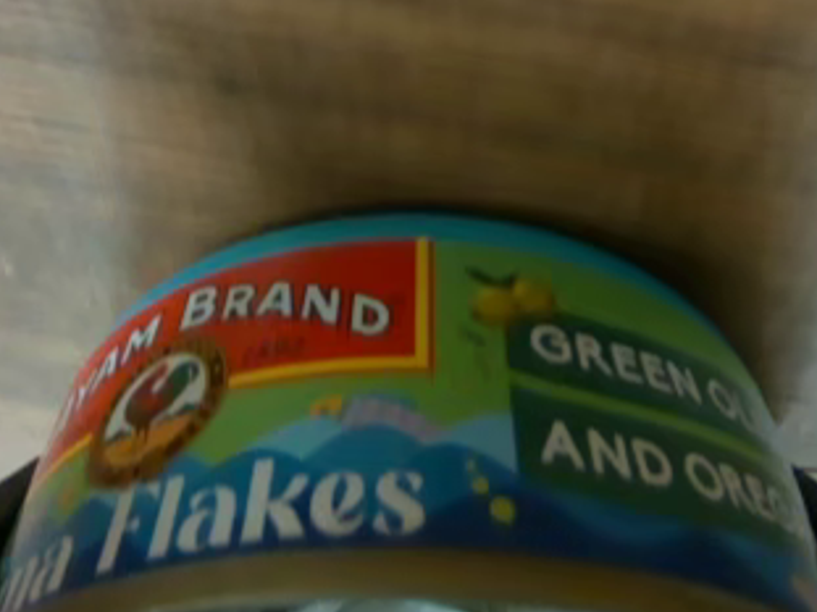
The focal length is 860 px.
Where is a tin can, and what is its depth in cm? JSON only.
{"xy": [411, 455], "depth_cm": 5.9}
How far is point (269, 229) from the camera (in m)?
0.084
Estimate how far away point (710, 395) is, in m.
0.072
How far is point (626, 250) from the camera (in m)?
0.079
